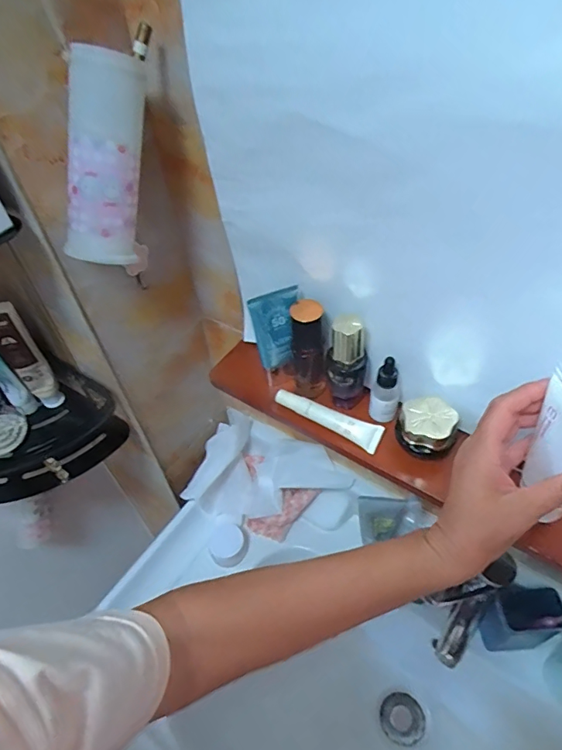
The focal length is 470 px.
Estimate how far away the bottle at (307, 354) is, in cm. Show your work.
Edge pixels: (306, 299), (308, 398)
True size ≈ 10.5 cm
Apparent size = sqrt((308 - 306)^2 + (398 - 299)^2) = 99 px
Depth = focal length * true size / apparent size = 470 * 10.5 / 99 = 49.8 cm
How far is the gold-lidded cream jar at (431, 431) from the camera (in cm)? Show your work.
Edge pixels: (395, 427), (458, 427)
True size ≈ 6.2 cm
Apparent size = 458 - 395 = 63 px
Depth = focal length * true size / apparent size = 470 * 6.2 / 63 = 46.3 cm
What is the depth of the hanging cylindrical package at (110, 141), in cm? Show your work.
Edge pixels: (106, 48), (102, 264)
True size ≈ 18.7 cm
Apparent size = sqrt((106 - 102)^2 + (264 - 48)^2) = 216 px
Depth = focal length * true size / apparent size = 470 * 18.7 / 216 = 40.7 cm
